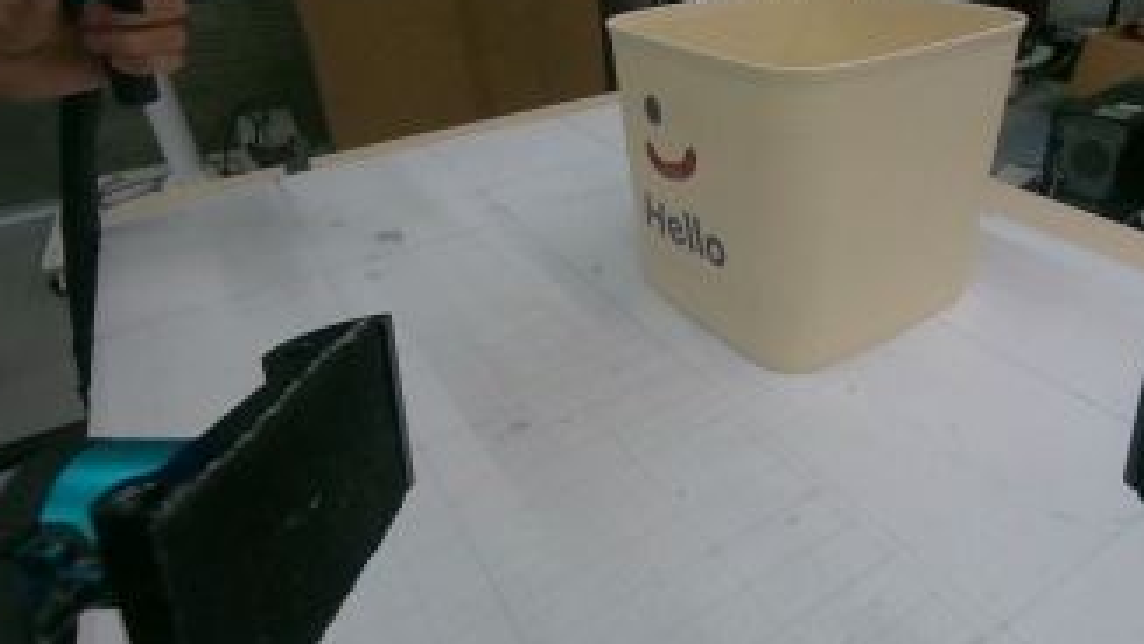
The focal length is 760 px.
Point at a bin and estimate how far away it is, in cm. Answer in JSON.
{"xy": [820, 155], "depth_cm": 30.1}
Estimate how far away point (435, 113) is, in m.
1.832
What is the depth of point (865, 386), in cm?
34.5
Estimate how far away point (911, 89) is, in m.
0.309
